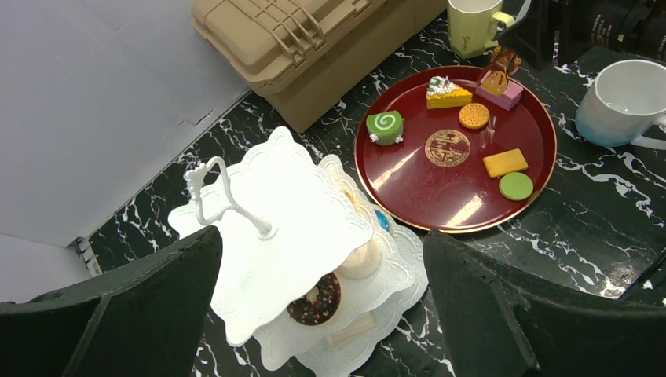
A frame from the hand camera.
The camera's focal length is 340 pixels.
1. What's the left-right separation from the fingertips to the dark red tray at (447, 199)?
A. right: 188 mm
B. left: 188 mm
A.
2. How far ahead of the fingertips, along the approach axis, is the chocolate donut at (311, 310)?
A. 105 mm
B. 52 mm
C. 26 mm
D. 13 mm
B.
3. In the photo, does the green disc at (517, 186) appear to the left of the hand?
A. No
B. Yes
A.
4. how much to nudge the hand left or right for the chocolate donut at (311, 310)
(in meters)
Left: 0.014 m
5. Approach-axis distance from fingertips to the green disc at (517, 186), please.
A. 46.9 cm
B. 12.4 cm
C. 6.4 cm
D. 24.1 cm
D.
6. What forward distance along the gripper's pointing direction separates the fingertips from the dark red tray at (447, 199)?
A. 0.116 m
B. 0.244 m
B.
